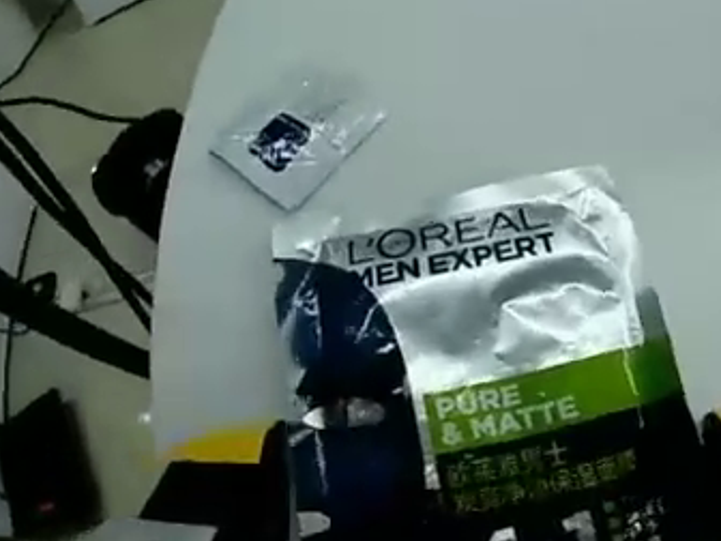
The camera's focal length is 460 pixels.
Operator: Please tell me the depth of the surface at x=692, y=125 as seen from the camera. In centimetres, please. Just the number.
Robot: 13.5
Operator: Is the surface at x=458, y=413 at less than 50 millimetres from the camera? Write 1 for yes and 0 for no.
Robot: 0
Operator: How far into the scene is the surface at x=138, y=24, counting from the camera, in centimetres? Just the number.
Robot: 191.1
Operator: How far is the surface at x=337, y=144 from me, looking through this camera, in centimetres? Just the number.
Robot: 17.1
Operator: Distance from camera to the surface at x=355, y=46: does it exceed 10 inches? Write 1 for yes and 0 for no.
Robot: 0
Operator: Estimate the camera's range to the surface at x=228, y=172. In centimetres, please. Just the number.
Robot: 17.9
